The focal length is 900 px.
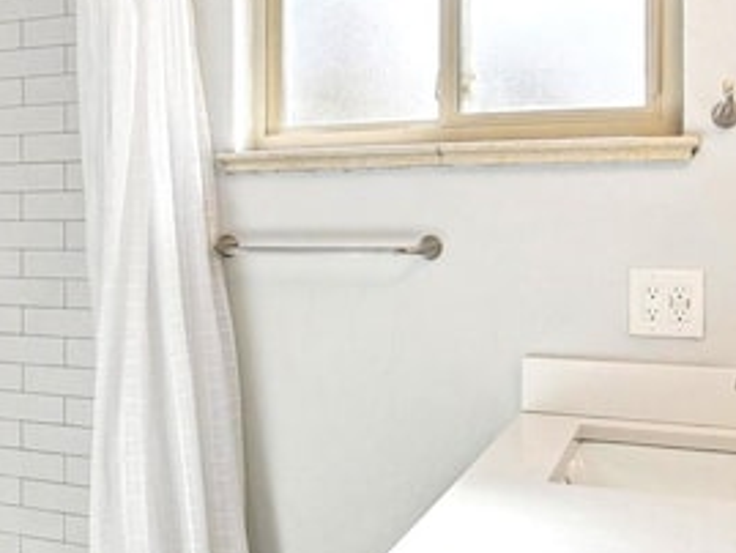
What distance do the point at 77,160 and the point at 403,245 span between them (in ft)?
2.93

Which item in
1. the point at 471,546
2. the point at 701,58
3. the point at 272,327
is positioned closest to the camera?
the point at 471,546

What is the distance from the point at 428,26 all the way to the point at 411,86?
135 mm

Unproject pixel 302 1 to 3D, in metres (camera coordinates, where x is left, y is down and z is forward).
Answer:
(0.16, -0.65, 2.15)

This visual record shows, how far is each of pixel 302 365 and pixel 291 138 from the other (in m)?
0.53

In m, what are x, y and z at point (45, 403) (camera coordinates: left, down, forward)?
(0.84, 0.33, 2.30)

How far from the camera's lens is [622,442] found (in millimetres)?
1654

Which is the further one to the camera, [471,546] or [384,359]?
[384,359]

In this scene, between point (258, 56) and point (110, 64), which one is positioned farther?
point (258, 56)

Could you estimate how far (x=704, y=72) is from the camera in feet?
5.72

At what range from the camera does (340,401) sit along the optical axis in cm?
201

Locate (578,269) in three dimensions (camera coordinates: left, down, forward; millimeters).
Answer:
(-416, -12, 1824)

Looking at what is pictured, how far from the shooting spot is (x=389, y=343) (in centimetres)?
196

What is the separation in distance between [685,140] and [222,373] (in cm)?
105

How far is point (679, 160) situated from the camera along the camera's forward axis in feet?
5.71

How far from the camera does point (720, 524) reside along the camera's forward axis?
3.71 ft

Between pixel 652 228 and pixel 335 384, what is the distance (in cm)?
74

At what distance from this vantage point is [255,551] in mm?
2080

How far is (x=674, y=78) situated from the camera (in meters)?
1.83

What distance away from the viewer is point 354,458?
6.57 ft

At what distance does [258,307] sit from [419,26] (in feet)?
2.40

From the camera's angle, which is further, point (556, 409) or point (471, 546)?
point (556, 409)

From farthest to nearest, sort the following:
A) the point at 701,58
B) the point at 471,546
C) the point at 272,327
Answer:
the point at 272,327
the point at 701,58
the point at 471,546
